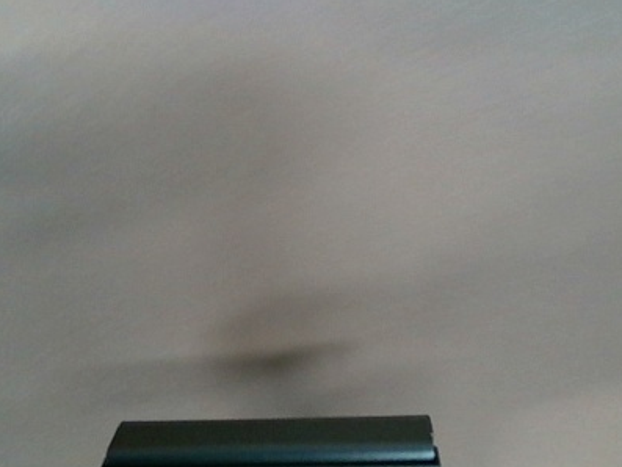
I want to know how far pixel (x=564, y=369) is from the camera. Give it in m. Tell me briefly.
About 0.197 metres.

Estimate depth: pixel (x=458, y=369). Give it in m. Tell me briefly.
0.196 metres from the camera.

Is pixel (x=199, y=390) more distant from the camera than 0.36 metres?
No.

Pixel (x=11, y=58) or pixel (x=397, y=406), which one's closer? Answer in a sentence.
Pixel (x=11, y=58) is nearer the lens.

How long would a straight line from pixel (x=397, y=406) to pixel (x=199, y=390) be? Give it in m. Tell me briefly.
Somewhere around 0.066 metres.

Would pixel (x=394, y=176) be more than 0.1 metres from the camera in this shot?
Yes.

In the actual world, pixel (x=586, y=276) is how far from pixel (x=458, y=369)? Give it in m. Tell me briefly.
0.050 metres

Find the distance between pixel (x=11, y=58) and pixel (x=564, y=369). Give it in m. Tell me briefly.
Around 0.190 metres.

